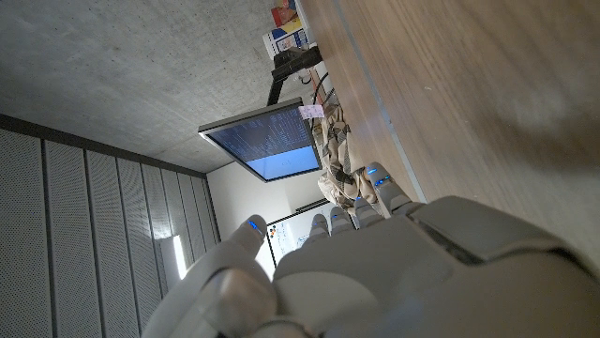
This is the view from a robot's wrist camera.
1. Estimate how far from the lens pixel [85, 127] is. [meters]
Pixel [85, 127] has a depth from the camera of 1.35 metres.
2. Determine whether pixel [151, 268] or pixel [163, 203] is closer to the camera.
From the camera's viewpoint, the closer of pixel [151, 268] and pixel [163, 203] is pixel [151, 268].
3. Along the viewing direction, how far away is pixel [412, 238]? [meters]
The camera is separated from pixel [412, 238] by 0.07 metres.
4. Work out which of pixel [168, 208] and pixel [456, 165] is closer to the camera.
When pixel [168, 208] and pixel [456, 165] are compared by distance to the camera, the closer is pixel [456, 165].
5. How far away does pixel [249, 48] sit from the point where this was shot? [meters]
Pixel [249, 48] lies at roughly 1.21 metres from the camera.
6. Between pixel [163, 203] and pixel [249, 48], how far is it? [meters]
Taking depth into account, pixel [249, 48] and pixel [163, 203] are 1.46 metres apart.
